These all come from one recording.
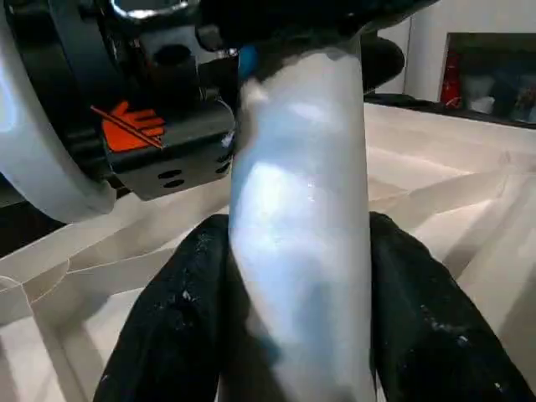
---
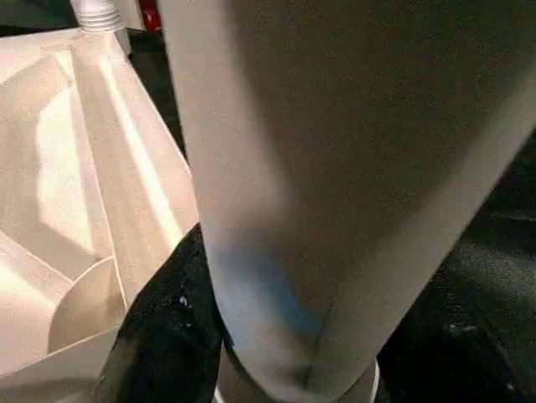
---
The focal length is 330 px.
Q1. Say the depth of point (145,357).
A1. 58 mm

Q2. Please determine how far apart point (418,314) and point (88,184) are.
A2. 231 mm

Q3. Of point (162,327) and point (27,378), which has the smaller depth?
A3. Point (162,327)

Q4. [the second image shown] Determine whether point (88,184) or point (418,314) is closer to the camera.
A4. Point (418,314)

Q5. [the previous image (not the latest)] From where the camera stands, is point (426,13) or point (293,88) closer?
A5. Point (293,88)

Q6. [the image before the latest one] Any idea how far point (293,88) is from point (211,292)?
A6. 59 mm

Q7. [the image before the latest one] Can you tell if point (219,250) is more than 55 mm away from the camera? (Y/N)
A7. Y

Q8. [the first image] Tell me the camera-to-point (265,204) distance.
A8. 85 mm

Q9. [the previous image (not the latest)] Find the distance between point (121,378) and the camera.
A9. 57 mm

